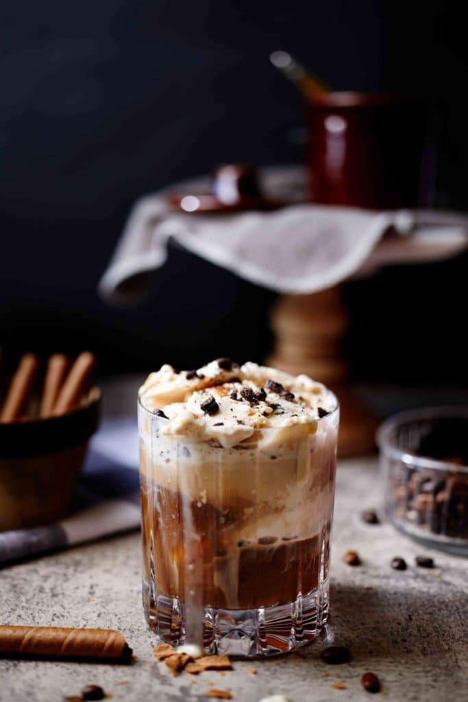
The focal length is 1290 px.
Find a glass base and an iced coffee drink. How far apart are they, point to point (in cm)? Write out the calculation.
Glass base: pixel (242, 623), depth ~ 56.3 cm
Iced coffee drink: pixel (237, 505), depth ~ 54.9 cm
Difference in the image plane ~ 5.3 cm
Depth difference = 56.3 - 54.9 = 1.4 cm
Distance = sqrt(difference in the image plane**2 + depth difference**2) = sqrt(5.3**2 + 1.4**2) = 5.5 cm
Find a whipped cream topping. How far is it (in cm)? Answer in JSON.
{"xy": [232, 401], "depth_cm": 56.7}
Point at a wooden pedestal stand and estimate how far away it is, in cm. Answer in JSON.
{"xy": [322, 358], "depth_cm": 85.2}
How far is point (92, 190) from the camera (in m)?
0.929
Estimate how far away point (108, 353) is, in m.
0.976
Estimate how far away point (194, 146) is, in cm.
94.4
